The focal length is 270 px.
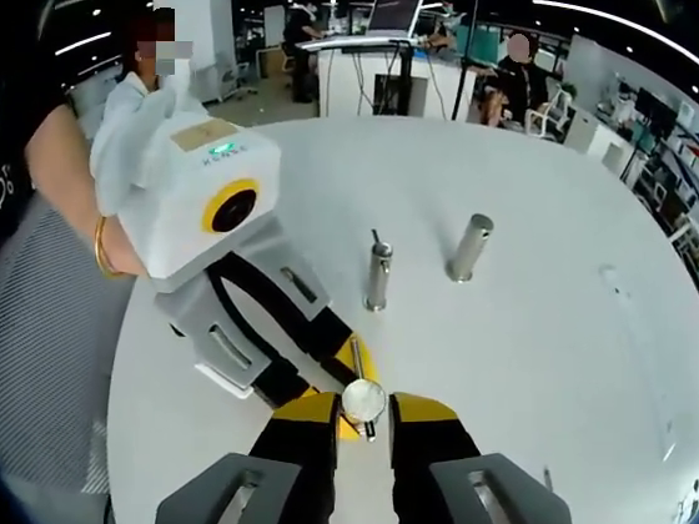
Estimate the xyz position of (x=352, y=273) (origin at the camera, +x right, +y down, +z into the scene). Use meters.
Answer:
(0.003, 0.010, 0.228)

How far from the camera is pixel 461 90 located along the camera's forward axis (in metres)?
1.377

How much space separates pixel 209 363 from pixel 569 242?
40.3 cm

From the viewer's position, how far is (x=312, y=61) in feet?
9.111

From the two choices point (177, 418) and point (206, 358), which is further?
point (177, 418)

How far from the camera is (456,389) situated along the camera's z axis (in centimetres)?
16.1

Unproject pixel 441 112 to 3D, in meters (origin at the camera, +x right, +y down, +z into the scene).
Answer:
(0.712, -1.181, 1.756)

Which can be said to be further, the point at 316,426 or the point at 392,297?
the point at 392,297

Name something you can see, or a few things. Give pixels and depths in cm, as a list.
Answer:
- table (522,222): 28.3 cm

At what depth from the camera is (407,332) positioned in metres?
0.192

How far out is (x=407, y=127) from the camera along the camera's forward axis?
1.485ft

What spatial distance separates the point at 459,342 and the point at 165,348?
24.2cm

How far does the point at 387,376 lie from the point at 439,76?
2.094 metres

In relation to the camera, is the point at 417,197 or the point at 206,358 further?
the point at 417,197

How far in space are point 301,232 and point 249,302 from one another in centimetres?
8.9

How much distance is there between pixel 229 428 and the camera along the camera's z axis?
141 mm

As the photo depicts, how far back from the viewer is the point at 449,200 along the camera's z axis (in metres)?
0.301

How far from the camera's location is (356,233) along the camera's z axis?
0.849 feet
